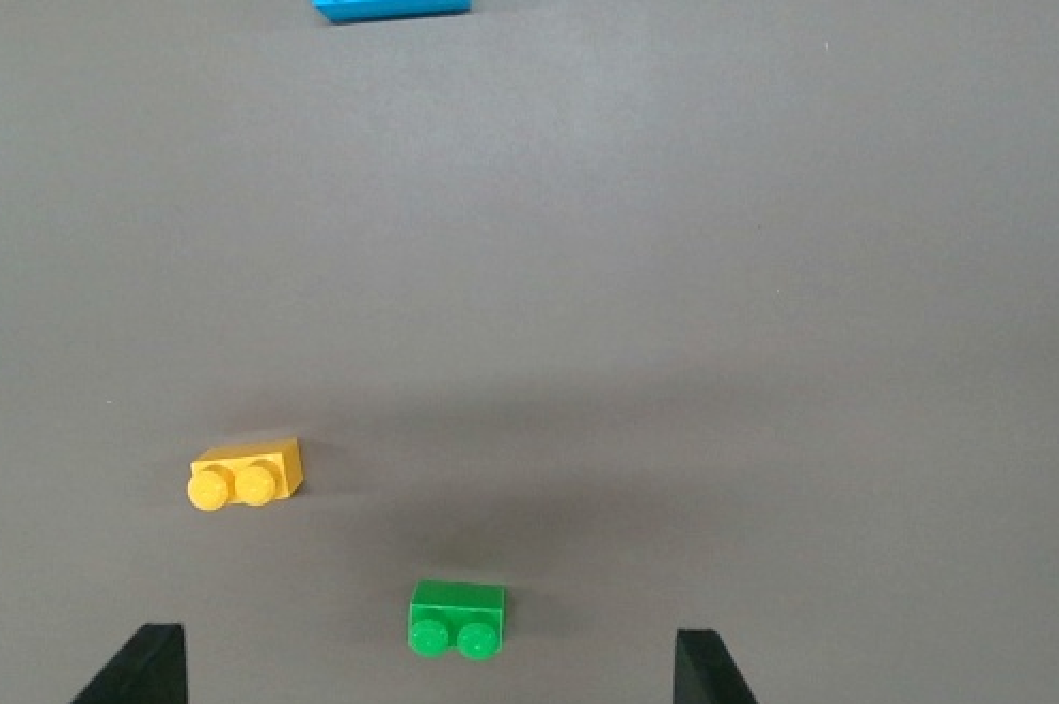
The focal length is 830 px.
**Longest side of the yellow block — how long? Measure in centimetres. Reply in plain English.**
Probably 7.1 centimeters.

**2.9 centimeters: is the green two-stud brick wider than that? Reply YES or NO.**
YES.

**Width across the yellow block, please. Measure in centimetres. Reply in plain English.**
It's about 3.9 centimeters across.

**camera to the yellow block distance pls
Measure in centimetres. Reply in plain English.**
Estimated at 52.3 centimeters.

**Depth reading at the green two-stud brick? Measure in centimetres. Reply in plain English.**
About 54.5 centimeters.

